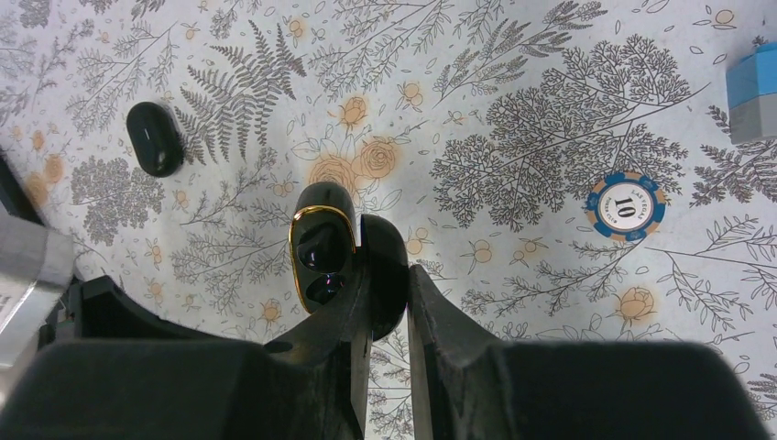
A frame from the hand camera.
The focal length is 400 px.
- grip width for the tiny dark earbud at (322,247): 0.7 inches.
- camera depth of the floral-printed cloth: 10.1 inches.
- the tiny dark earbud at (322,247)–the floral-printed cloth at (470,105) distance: 6.6 inches.
